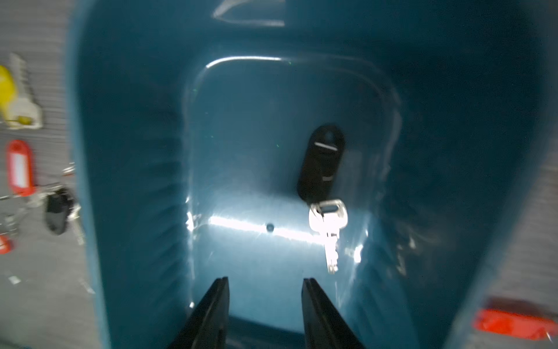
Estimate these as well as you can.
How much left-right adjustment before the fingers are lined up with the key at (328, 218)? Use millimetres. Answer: Roughly 38mm to the right for the key at (328, 218).
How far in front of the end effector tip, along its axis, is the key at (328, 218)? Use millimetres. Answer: The key at (328, 218): 45mm.
